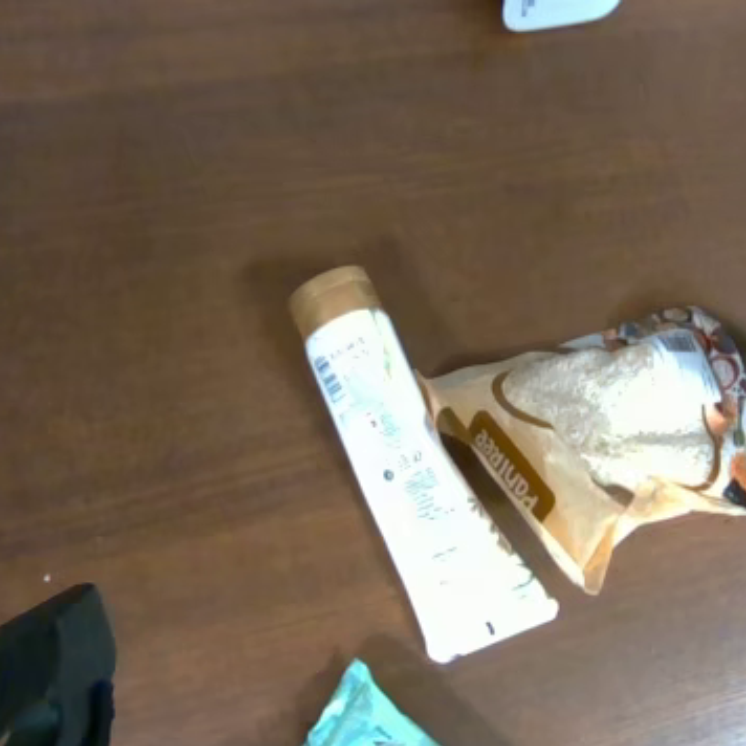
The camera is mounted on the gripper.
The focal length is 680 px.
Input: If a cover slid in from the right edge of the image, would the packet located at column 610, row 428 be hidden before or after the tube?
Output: before
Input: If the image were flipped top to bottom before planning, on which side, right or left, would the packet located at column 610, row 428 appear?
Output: right
